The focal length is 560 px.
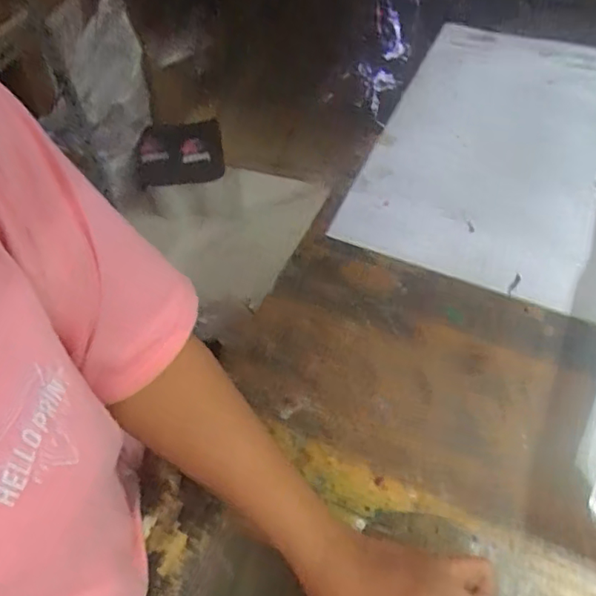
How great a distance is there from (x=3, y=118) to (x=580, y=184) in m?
0.596

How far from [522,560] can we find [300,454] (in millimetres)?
189

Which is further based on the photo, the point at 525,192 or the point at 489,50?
the point at 489,50

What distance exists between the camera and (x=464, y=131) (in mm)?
685

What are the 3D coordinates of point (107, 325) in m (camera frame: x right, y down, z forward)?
(-0.125, 0.018, 0.367)

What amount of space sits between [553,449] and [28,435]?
411mm

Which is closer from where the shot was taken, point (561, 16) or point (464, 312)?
point (464, 312)

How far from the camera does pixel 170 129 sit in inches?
63.75

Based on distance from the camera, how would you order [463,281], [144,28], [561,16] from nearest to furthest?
1. [463,281]
2. [561,16]
3. [144,28]

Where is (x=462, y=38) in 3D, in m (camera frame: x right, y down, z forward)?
(0.244, -0.387, 0.828)

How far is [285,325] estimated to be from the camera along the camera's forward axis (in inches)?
21.58

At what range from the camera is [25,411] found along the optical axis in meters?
0.261

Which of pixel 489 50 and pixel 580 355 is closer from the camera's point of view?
pixel 580 355

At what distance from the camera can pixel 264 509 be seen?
1.305 ft

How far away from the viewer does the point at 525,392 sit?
508 mm

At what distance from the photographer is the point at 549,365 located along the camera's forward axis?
0.525m

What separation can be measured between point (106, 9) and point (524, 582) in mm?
1522

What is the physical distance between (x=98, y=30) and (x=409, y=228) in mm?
1205

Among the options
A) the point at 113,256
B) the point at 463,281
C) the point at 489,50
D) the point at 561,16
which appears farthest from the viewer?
the point at 561,16

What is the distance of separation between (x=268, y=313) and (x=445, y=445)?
20.8 centimetres

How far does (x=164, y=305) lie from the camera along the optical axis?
404 millimetres

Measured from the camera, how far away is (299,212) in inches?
63.75

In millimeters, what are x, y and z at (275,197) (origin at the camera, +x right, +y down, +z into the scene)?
(-67, -298, 1652)
